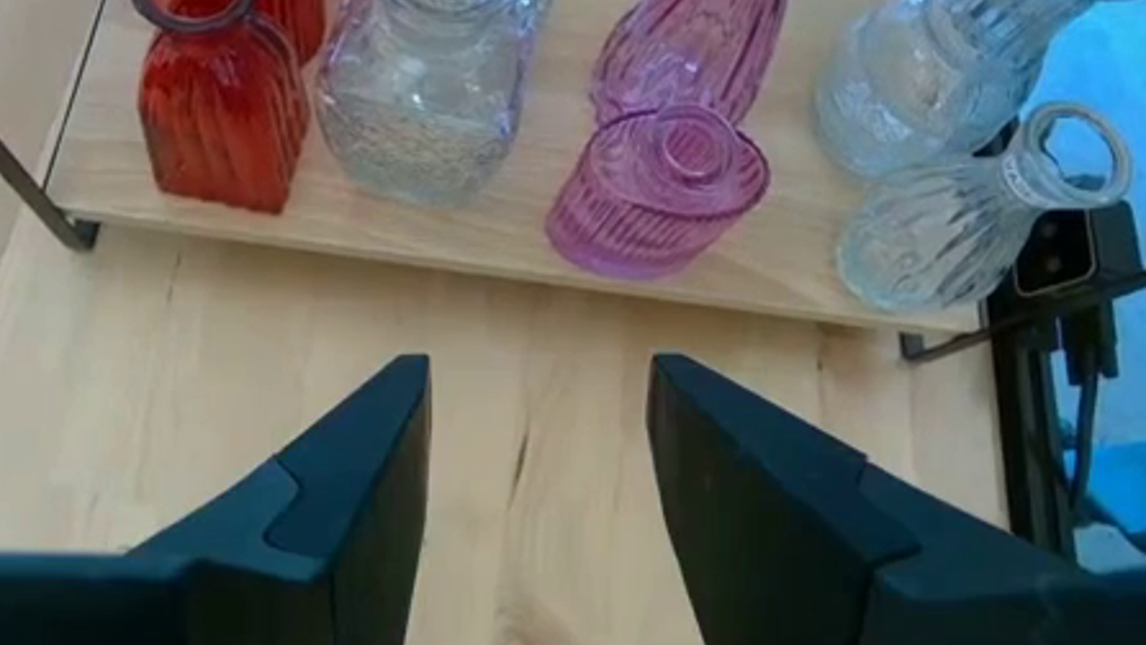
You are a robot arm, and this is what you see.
<question>narrower than 20 centimeters, the pink bottle vase located at (671, 178)?</question>
<answer>Yes</answer>
